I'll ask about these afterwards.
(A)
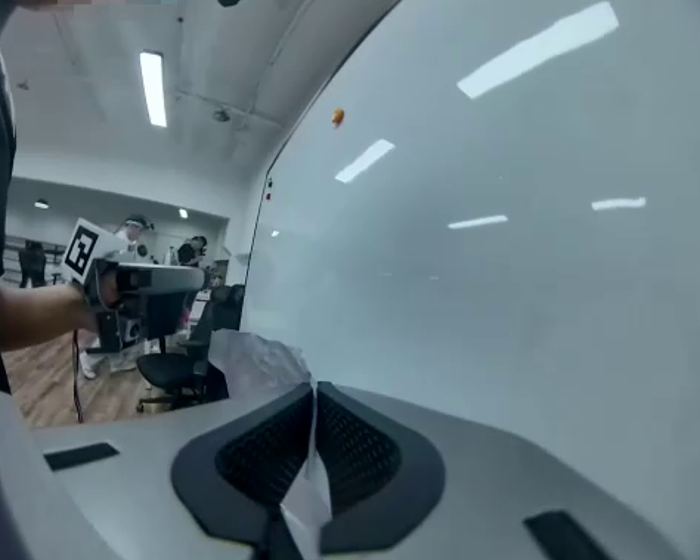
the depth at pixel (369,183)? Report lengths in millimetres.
228
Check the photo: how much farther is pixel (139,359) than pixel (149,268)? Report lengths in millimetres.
995
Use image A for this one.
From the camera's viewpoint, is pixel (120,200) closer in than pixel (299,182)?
nope
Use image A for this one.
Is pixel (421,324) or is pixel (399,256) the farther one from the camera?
pixel (399,256)
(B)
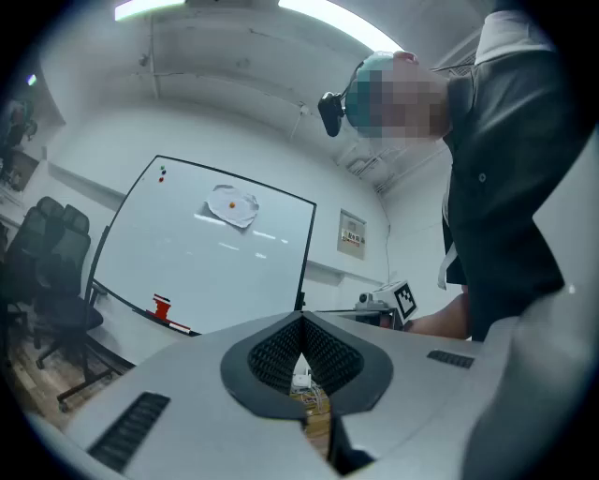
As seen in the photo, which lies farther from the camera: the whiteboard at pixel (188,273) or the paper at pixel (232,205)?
paper
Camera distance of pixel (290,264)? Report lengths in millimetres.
741
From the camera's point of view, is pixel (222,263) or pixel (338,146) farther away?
pixel (338,146)
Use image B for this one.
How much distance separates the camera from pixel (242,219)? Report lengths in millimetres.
722
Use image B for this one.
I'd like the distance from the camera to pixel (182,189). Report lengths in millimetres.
650
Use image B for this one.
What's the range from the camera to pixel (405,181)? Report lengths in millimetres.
1751
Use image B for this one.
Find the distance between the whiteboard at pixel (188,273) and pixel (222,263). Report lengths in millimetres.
173
